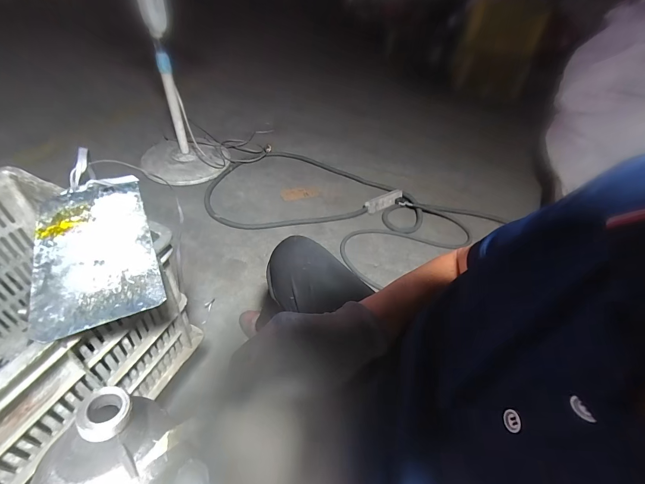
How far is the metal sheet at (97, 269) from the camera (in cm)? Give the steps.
Edge pixels: (91, 179), (90, 328)
Actual size ≈ 18.2 cm
Apparent size = √((91 − 90)² + (328 − 179)²) = 149 px
Focal length ≈ 310 px
Depth = focal length × actual size ÷ apparent size = 310 × 18.2 ÷ 149 = 37.9 cm
